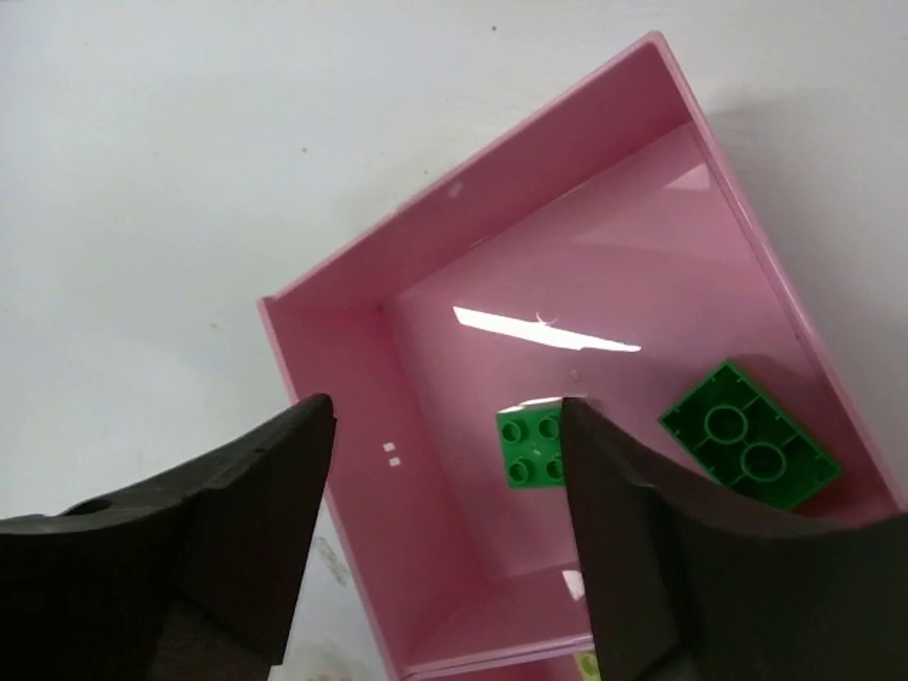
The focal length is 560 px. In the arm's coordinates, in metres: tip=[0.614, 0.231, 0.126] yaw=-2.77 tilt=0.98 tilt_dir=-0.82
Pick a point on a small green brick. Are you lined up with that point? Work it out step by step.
Small green brick: at (729, 426)
Going straight down, the gripper lands at: (564, 384)
Error right in the picture ≈ 0.065 m
Error up in the picture ≈ -0.010 m
Picture right, in the arm's axes = (cos(yaw), sin(yaw)) = (cos(-2.77), sin(-2.77)) = (-0.932, -0.363)
Picture up, in the arm's axes = (-sin(yaw), cos(yaw)) = (0.363, -0.932)
Move = error right * picture right + error up * picture up = 0.065 * (-0.932, -0.363) + (-0.010) * (0.363, -0.932) = (-0.064, -0.014) m
Goal = tip + move = (0.614, 0.231) + (-0.064, -0.014) = (0.550, 0.217) m
Length of the move = sqrt((-0.064)^2 + (-0.014)^2) = 0.066 m
Lined up (within 0.02 m)? 0.066 >= 0.02, so no
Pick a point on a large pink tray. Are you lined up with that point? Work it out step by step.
Large pink tray: at (600, 237)
Going straight down, the gripper lands at: (564, 384)
Error right in the picture ≈ 0.016 m
Error up in the picture ≈ 0.060 m
Picture right, in the arm's axes = (cos(yaw), sin(yaw)) = (cos(-2.77), sin(-2.77)) = (-0.932, -0.363)
Picture up, in the arm's axes = (-sin(yaw), cos(yaw)) = (0.363, -0.932)
Move = error right * picture right + error up * picture up = 0.016 * (-0.932, -0.363) + 0.060 * (0.363, -0.932) = (0.007, -0.062) m
Goal = tip + move = (0.614, 0.231) + (0.007, -0.062) = (0.621, 0.169) m
Length of the move = sqrt(0.007^2 + (-0.062)^2) = 0.062 m
Lined up (within 0.02 m)? 0.062 >= 0.02, so no
